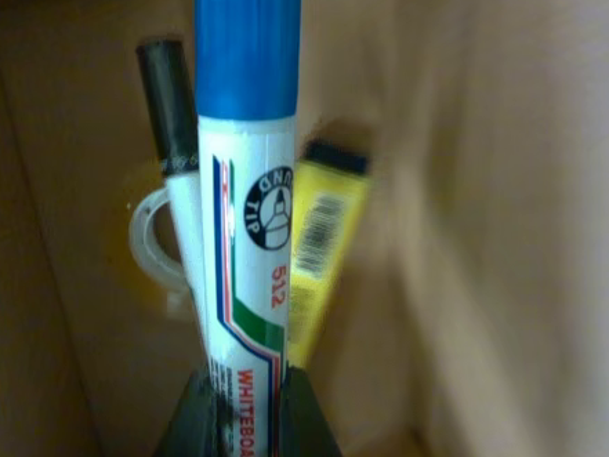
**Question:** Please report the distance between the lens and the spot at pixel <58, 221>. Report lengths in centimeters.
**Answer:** Close to 15.7 centimeters.

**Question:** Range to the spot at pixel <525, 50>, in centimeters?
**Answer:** 16.8 centimeters.

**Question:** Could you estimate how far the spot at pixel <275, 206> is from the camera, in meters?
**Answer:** I'd estimate 0.065 meters.

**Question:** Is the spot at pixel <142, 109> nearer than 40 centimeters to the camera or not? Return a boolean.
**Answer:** true

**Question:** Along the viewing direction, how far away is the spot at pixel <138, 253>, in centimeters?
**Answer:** 15.5 centimeters, roughly.

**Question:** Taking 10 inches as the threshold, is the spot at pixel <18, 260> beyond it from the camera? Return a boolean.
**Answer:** false

